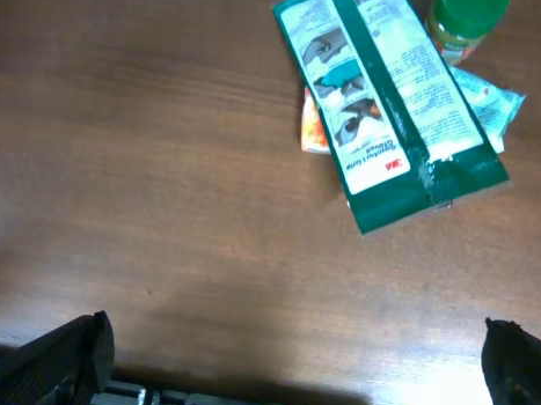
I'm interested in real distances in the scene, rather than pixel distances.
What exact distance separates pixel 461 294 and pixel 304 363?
0.608ft

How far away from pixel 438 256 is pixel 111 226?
0.365 m

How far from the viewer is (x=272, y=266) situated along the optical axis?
1.356ft

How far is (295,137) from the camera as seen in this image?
0.433 meters

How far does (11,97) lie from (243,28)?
292mm

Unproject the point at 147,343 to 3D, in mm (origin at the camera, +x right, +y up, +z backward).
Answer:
(-132, -152, -411)

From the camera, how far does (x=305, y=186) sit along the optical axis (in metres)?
0.424

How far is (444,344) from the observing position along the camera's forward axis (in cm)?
38.9

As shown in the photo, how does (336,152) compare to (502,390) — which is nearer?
(502,390)

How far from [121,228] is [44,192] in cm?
10.1

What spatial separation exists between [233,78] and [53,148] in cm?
22.6

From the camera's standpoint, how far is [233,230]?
0.422 meters

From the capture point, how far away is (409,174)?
34.1cm

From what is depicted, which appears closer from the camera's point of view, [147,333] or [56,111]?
[147,333]

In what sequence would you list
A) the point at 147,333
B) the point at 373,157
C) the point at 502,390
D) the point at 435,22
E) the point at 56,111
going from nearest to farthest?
the point at 502,390
the point at 373,157
the point at 435,22
the point at 147,333
the point at 56,111

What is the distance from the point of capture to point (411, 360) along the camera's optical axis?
389mm

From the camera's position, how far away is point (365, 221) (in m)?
0.346

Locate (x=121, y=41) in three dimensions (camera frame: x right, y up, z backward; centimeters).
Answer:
(-18.1, 19.7, -46.5)

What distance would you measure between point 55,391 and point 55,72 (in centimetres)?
48.1

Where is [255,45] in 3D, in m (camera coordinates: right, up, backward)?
(-0.017, 0.189, -0.453)

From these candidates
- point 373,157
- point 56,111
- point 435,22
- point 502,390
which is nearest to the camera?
point 502,390

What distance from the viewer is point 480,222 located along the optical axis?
1.327 ft
